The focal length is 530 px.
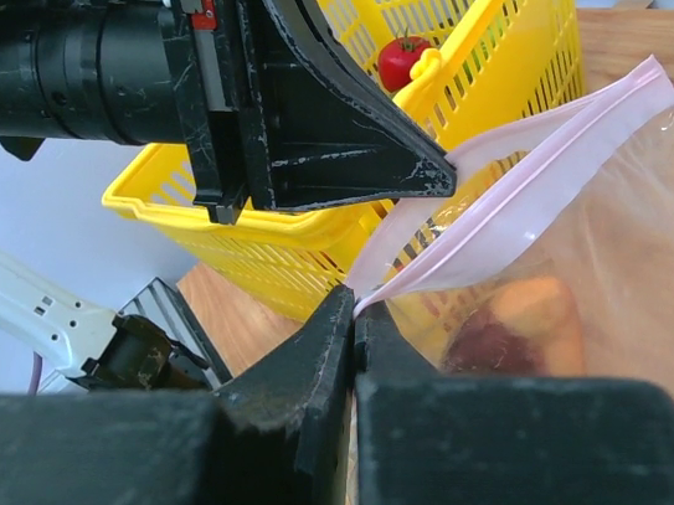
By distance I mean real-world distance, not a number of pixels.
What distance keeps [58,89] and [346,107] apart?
0.106 meters

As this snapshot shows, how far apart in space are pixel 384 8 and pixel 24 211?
562 millimetres

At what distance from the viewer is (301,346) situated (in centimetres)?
10.1

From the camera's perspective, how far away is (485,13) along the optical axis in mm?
382

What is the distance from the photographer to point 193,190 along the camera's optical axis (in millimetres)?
571

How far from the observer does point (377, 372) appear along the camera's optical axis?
0.287ft

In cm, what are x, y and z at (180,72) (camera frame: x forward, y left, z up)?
(18.0, 5.2, 6.0)

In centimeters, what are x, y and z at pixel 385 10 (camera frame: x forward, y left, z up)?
(68.7, -6.4, 31.9)

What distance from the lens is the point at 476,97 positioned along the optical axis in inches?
15.91

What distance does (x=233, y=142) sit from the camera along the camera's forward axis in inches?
8.18

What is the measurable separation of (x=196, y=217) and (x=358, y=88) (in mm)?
213

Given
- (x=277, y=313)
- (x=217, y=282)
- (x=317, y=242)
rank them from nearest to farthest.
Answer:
1. (x=317, y=242)
2. (x=277, y=313)
3. (x=217, y=282)

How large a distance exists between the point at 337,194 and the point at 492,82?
0.253 m

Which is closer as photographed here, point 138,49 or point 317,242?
point 138,49

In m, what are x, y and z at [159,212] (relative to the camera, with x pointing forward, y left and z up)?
(0.424, 0.137, 0.031)

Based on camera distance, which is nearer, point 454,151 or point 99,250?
point 454,151

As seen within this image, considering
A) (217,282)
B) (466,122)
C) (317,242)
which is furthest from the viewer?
(217,282)

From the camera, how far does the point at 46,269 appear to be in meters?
0.802

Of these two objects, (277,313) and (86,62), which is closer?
(86,62)

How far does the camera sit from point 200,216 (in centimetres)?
38.1

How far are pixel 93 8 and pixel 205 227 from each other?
185 millimetres

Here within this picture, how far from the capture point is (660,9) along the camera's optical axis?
2.184 feet

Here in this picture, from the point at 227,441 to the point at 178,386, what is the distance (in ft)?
1.884
